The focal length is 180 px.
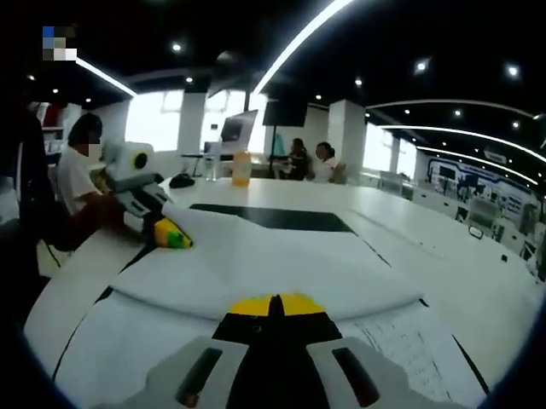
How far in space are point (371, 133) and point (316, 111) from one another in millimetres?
1770

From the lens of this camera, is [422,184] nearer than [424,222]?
No

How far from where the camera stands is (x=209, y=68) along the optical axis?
2.703 metres

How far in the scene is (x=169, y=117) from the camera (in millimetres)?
3519

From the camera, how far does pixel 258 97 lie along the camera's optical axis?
3.960 m

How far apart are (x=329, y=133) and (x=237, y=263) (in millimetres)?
4766

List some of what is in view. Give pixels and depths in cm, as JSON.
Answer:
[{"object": "page beneath", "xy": [400, 341], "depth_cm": 8.8}]

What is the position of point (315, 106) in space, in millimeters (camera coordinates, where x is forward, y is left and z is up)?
(4360, -1092, 2869)

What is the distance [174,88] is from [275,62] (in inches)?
112.06

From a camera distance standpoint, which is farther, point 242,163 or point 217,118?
point 217,118

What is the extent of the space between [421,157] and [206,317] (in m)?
7.656

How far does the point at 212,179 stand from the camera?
2.148 feet

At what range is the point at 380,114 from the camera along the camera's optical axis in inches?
158.75

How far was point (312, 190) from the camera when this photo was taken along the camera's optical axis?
683 mm

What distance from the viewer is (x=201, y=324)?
10.2cm

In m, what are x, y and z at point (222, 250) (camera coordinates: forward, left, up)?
(0.202, 0.063, -0.047)

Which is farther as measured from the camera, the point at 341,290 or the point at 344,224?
the point at 344,224

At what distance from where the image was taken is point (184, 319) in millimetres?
102
